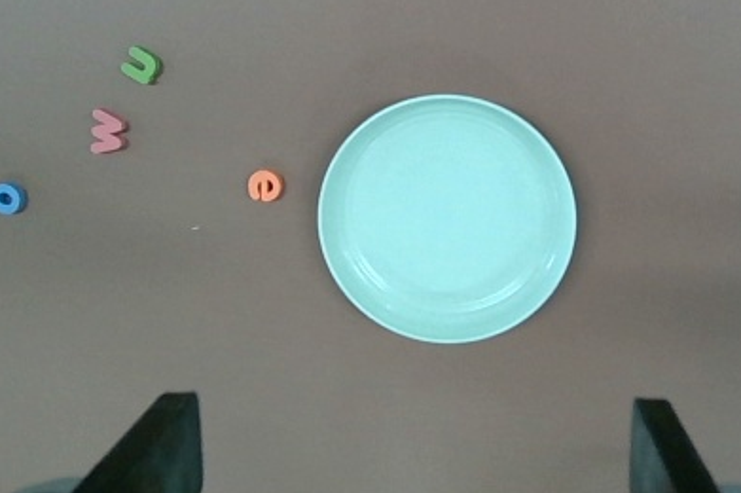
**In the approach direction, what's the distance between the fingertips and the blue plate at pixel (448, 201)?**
About 41.6 cm

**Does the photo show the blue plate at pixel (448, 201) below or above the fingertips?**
Above

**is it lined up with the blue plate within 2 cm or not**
No

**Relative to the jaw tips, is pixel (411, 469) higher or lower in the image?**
Lower

